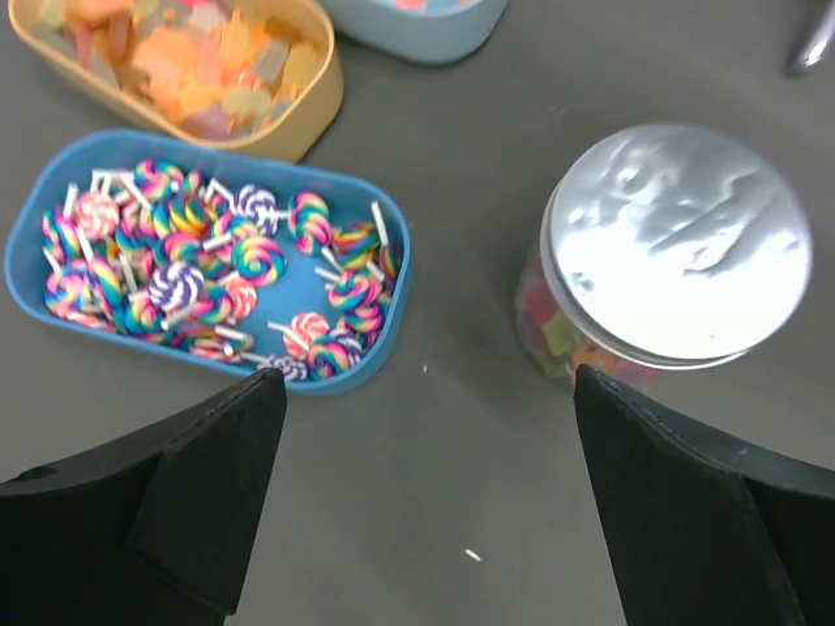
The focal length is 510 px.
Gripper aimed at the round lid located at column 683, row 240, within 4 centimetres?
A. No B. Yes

A

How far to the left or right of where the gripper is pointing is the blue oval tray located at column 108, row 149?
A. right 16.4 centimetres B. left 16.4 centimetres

B

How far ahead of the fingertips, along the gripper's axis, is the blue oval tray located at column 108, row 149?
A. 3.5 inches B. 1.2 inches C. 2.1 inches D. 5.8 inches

D

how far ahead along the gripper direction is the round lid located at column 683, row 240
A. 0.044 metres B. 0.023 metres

A

